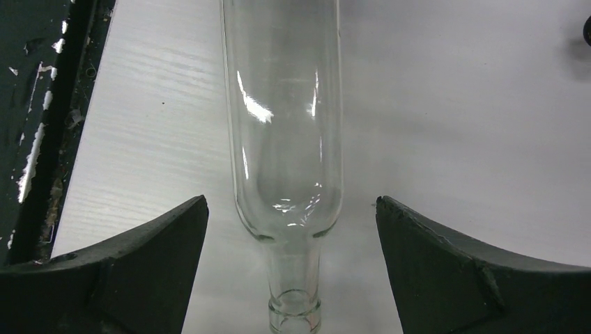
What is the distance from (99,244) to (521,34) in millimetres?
284

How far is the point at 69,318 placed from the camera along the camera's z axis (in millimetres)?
60

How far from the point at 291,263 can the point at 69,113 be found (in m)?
0.166

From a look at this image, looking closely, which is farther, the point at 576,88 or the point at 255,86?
the point at 576,88

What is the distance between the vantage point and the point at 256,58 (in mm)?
191

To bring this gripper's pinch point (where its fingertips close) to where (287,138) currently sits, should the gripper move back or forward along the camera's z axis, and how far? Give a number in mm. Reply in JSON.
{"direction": "forward", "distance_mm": 42}

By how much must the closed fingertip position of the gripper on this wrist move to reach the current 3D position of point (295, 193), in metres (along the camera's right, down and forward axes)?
(0.003, -0.001, 0.041)

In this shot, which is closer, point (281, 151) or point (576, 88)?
point (281, 151)

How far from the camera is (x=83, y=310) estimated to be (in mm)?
63

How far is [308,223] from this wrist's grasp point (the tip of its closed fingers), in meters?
0.045

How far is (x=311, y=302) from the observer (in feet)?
0.618

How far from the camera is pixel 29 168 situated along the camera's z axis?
6.90 inches

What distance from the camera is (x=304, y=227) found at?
0.189 m

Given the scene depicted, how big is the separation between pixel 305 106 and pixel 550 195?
0.607 ft

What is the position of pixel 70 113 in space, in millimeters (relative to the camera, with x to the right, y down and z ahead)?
(-138, -34, 184)

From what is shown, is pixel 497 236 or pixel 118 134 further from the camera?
pixel 497 236

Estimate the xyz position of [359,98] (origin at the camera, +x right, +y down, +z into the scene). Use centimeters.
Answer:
(4.3, -4.6, 20.0)

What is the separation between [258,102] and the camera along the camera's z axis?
0.190 meters

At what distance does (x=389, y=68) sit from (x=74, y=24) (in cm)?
20.2

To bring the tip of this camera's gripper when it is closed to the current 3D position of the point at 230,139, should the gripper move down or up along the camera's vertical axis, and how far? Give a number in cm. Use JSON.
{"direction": "up", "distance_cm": 3.5}

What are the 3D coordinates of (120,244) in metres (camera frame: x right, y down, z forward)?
(-0.050, 0.022, 0.086)

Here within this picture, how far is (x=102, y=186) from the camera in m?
0.180

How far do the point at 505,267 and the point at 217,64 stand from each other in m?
0.181

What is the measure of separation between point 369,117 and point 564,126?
0.146 meters

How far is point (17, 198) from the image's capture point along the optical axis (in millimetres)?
173
